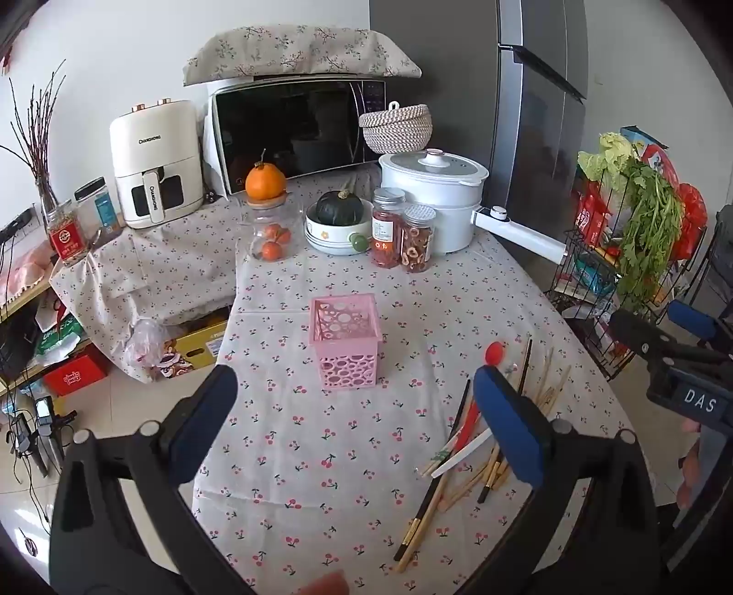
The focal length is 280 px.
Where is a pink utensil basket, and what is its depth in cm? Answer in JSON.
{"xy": [352, 325], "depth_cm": 36.9}
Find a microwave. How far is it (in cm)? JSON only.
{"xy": [303, 121], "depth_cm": 57.8}
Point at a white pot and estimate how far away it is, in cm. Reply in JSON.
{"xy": [446, 182], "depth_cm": 46.3}
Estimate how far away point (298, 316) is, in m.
0.450
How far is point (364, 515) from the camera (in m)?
0.219
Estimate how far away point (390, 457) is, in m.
0.274
